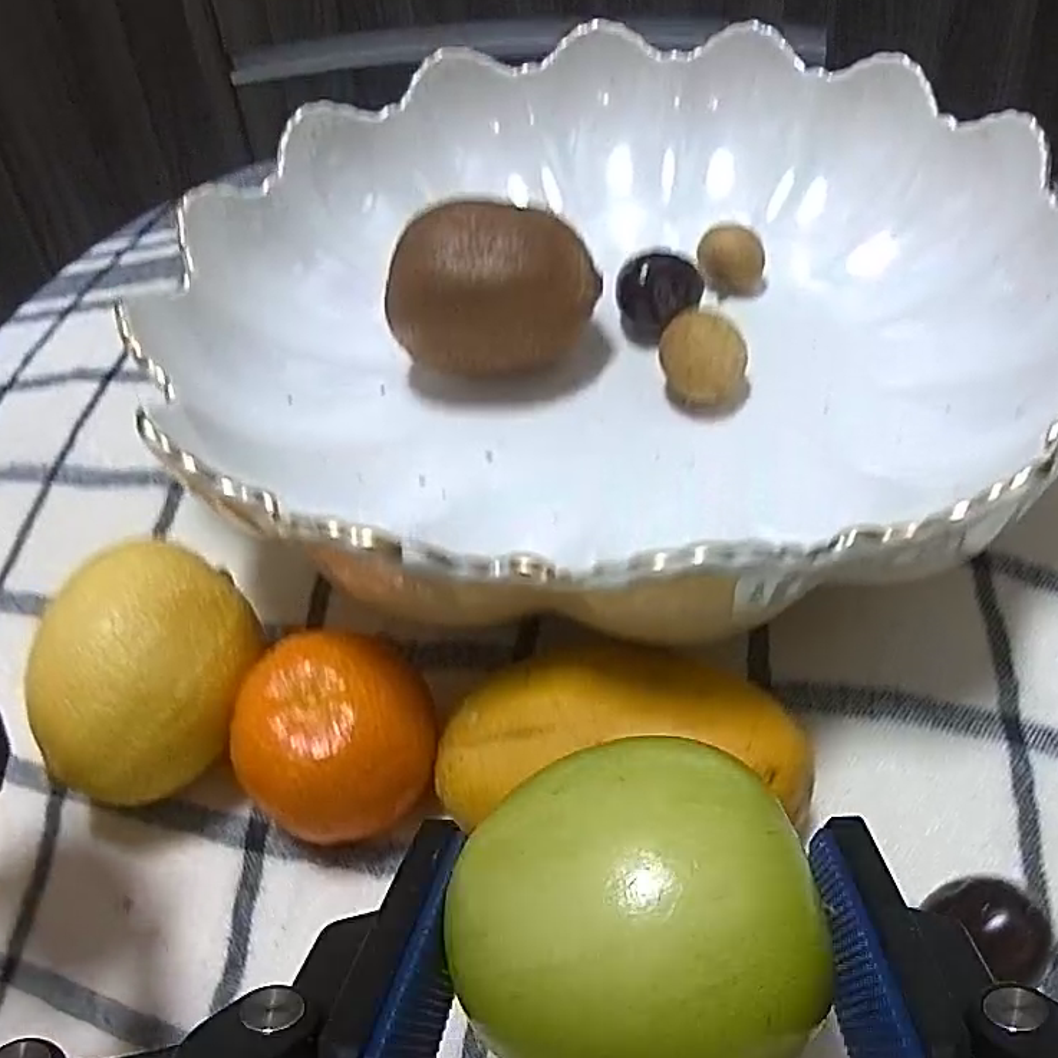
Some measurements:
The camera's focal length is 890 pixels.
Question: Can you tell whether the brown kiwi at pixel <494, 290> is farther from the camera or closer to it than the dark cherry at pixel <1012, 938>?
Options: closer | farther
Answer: farther

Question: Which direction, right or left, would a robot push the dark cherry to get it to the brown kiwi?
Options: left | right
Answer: left

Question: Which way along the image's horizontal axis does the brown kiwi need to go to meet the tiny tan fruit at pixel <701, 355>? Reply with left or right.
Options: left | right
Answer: right

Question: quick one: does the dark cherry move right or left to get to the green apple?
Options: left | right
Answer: left

